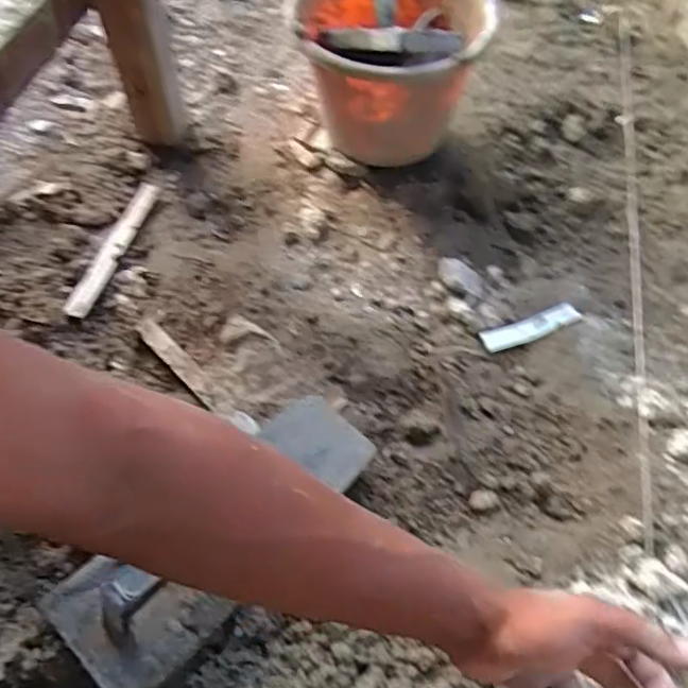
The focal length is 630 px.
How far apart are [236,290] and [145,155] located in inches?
10.01

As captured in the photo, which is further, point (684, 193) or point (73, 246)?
point (684, 193)

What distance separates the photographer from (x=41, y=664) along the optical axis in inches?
19.59

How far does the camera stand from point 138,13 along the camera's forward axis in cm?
62.1

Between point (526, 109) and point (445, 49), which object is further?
point (526, 109)

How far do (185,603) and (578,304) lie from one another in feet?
1.73

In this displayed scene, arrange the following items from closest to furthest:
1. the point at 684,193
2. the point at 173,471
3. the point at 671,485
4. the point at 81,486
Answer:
the point at 81,486
the point at 173,471
the point at 671,485
the point at 684,193

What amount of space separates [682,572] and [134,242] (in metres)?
0.66

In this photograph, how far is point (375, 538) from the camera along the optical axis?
0.36 m

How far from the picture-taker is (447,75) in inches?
27.08

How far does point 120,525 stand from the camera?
29.6cm

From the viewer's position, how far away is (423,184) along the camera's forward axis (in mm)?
821

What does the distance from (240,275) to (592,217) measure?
453 mm

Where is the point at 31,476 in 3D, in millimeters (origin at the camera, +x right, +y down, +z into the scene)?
(-127, 54, 257)

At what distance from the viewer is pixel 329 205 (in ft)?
2.59

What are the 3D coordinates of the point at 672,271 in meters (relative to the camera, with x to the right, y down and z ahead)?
(0.395, -0.087, 0.761)

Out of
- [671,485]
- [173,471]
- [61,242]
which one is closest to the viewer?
[173,471]

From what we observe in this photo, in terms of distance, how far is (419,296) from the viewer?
0.72 meters

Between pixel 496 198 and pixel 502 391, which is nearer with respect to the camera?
pixel 502 391

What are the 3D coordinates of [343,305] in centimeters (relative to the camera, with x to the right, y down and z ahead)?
(-0.1, -4.3, 70.6)

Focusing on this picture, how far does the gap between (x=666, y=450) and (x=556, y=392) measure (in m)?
0.12

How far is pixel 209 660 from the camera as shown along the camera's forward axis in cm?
50.1

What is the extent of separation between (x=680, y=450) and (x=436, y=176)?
43.2 centimetres
